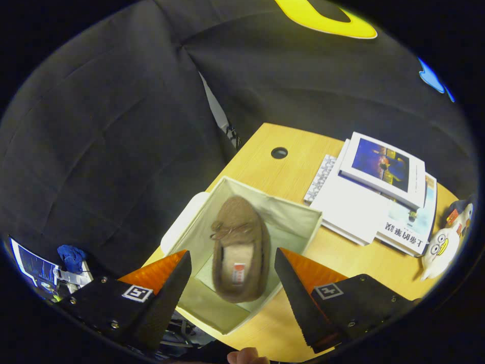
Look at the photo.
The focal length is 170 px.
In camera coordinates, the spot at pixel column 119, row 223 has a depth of 678mm.
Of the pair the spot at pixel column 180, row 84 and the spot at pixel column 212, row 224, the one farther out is the spot at pixel column 180, row 84.
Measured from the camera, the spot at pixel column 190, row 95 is 720mm away.
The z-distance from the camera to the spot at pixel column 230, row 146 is 1089mm.
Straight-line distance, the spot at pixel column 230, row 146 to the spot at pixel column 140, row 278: 1068mm.
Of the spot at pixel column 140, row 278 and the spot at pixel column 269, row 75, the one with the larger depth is the spot at pixel column 269, row 75.
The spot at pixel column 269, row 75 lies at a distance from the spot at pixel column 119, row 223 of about 1049mm.
